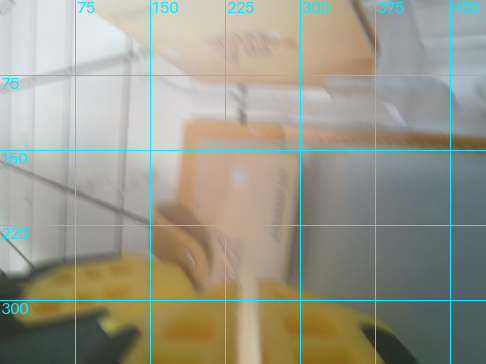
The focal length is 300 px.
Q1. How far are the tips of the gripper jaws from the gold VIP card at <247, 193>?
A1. about 0.038 m

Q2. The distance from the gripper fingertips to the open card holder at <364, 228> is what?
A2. about 0.041 m

